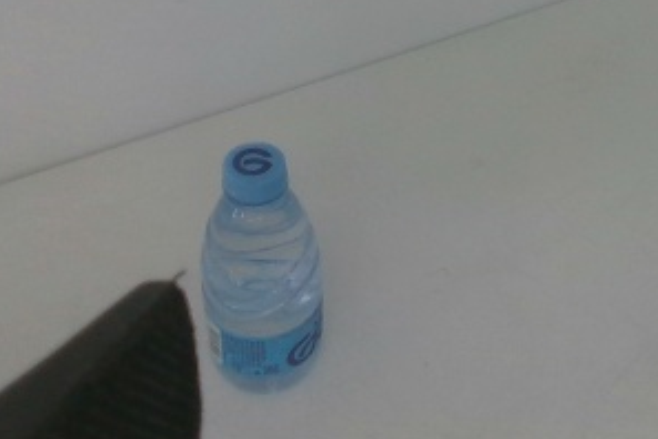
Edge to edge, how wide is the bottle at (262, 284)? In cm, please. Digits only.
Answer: 6.4
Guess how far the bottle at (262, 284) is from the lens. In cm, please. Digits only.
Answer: 52.9
